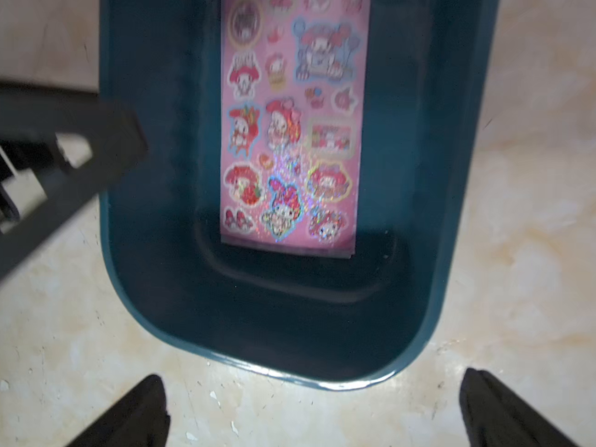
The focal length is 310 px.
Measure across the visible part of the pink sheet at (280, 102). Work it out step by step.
Real size ≈ 9.0 cm
Opposite edges: (221, 102), (362, 102)
Size in pixels = 362 − 221 = 141 px
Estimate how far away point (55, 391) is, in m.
0.272
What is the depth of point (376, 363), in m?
0.134
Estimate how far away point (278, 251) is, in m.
0.199
